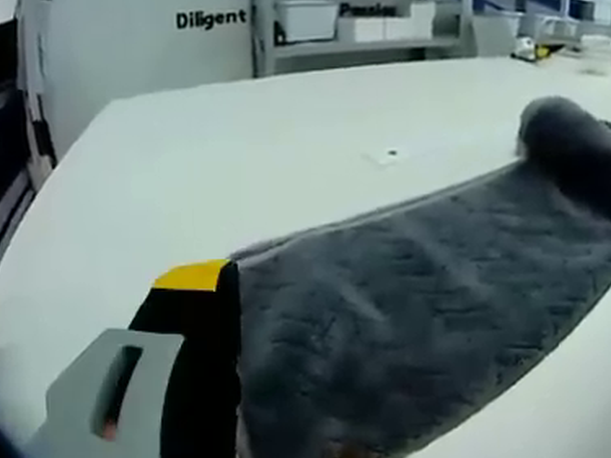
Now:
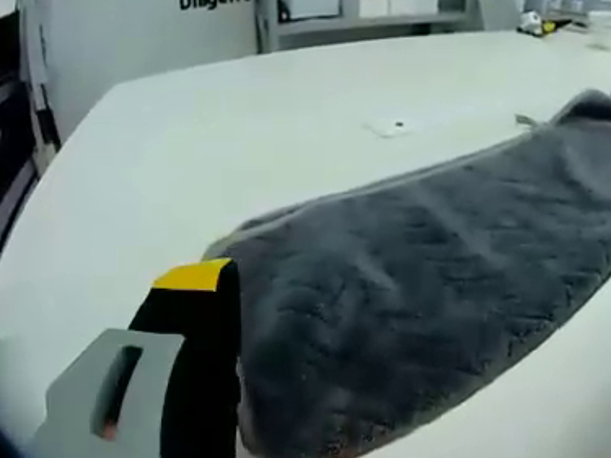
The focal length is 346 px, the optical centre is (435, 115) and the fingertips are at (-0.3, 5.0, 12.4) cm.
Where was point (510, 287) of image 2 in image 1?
[497, 318]
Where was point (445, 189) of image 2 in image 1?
[431, 221]
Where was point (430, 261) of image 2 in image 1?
[419, 293]
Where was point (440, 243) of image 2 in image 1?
[428, 275]
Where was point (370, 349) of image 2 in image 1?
[361, 380]
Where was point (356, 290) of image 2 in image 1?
[346, 323]
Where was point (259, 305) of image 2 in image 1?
[252, 335]
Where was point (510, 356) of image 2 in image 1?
[499, 384]
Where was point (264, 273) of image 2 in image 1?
[255, 304]
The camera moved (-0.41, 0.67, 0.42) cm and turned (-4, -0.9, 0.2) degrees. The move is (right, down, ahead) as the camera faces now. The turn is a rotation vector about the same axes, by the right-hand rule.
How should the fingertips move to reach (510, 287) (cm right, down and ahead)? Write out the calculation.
Same point in image 1: (497, 318)
Lens distortion: too large to triangulate
Depth by eye ≈ 16.9 cm
Right of the camera ≈ 4.1 cm
Down from the camera ≈ 9.4 cm
Offset = (right, down, depth) - fingertips = (4.1, 9.4, 16.9) - (-0.3, 5.0, 12.4) = (4.4, 4.4, 4.5) cm
Between the fingers? no
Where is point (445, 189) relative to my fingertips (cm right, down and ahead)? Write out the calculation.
Same point in image 1: (431, 221)
Lens distortion: small
With the camera's turn undone = (431, 221) rotated by (4, 0.9, -0.2) degrees = (437, 195)
Shift in x = 437 - 445 = -8 px, too small to triangulate
Depth by eye ≈ 26.5 cm
Right of the camera = (x - centre x) · depth / focal length = (445 - 435) · 26.5 / 346 = 0.8 cm
Down from the camera = (y - centre y) · depth / focal length = (189 - 115) · 26.5 / 346 = 5.7 cm
Offset = (right, down, depth) - fingertips = (0.8, 5.7, 26.5) - (-0.3, 5.0, 12.4) = (1.1, 0.7, 14.1) cm
Between the fingers? no
